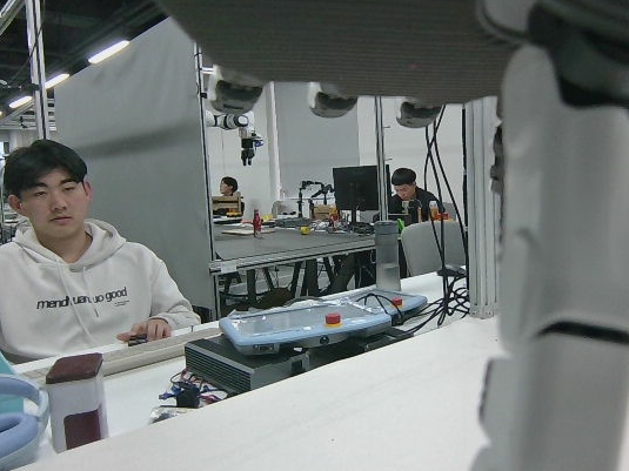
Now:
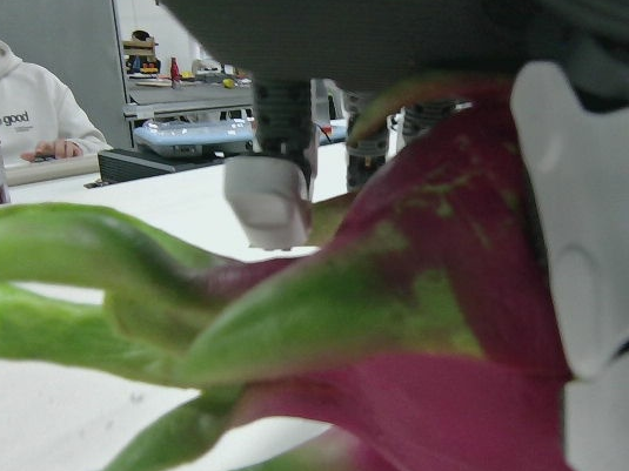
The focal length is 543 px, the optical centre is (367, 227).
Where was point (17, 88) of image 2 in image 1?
[119, 266]
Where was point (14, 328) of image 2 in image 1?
out of view
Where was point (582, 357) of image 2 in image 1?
out of view
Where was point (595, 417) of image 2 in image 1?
out of view
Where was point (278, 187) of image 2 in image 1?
out of view
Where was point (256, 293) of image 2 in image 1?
out of view
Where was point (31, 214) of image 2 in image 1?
out of view
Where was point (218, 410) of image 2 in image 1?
out of view
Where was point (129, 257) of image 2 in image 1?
out of view
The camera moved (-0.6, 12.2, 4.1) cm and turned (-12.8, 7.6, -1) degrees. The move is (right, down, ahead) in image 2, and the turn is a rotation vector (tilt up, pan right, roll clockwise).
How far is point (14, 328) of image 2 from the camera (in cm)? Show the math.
In image 1: out of view, so can't triangulate
Estimated depth ≈ 12.3 cm
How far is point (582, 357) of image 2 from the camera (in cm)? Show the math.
In image 1: out of view, so can't triangulate
Estimated depth ≈ 7.0 cm
